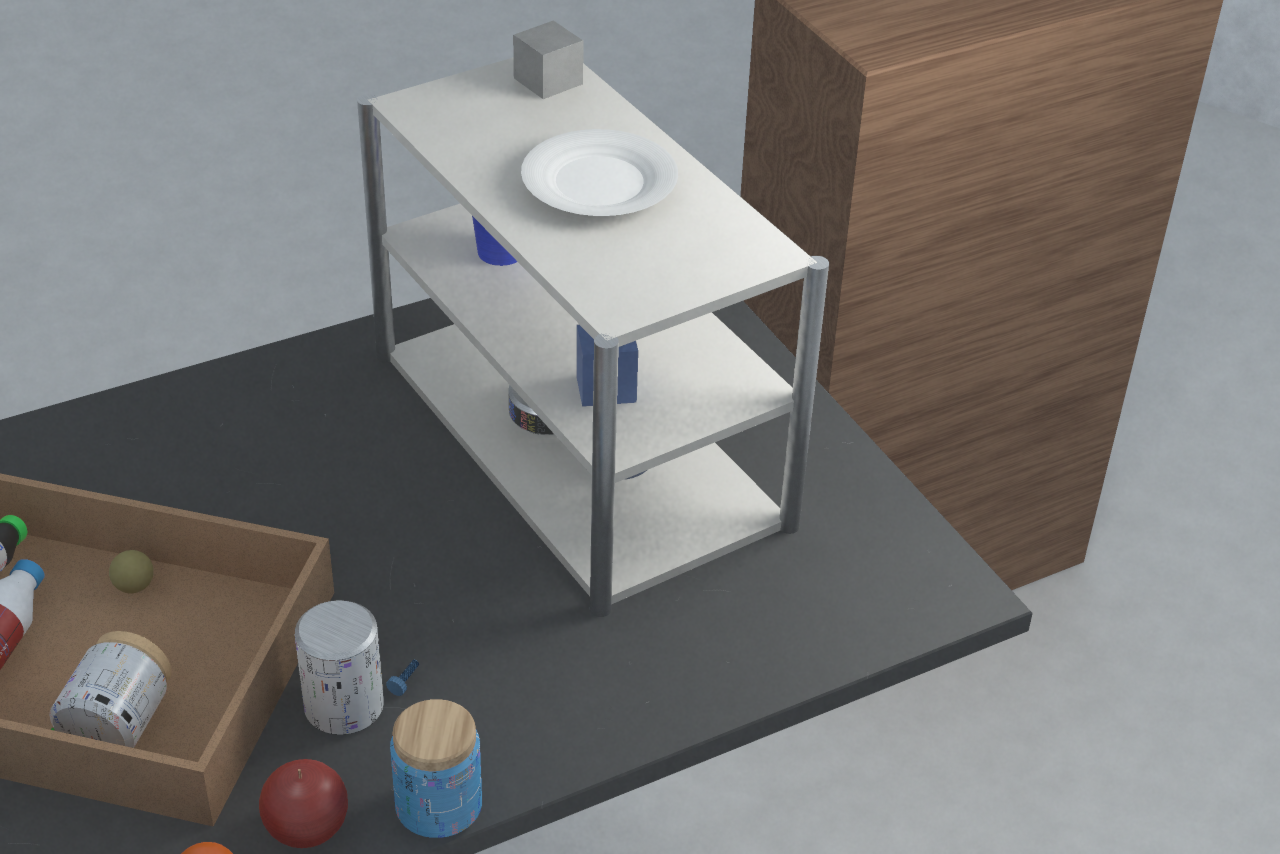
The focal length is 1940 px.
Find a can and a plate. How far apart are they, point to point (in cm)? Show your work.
Can: at (339, 667), depth ≈ 174.0 cm
Plate: at (599, 172), depth ≈ 191.1 cm
Gap in the image plane ≈ 51.9 cm
Depth gap = 191.1 - 174.0 = 17.1 cm
Distance = sqrt(gap in the image plane^2 + depth gap^2) = sqrt(51.9^2 + 17.1^2) = 54.6 cm
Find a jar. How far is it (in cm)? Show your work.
Position in the image: (436, 768)
Opposite edges: (432, 699), (439, 837)
Apparent size = sqrt((439 - 432)^2 + (837 - 699)^2) = 138 px
True size ≈ 12.3 cm
Distance = focal length * true size / apparent size = 1940 * 12.3 / 138 = 172.9 cm
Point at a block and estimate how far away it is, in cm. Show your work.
Position in the image: (548, 59)
Opposite edges: (548, 22), (548, 96)
Apparent size = 96 - 22 = 74 px
True size ≈ 7.9 cm
Distance = focal length * true size / apparent size = 1940 * 7.9 / 74 = 207.1 cm
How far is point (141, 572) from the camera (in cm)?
190.8
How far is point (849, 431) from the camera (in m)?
2.154
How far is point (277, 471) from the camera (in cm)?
207.7
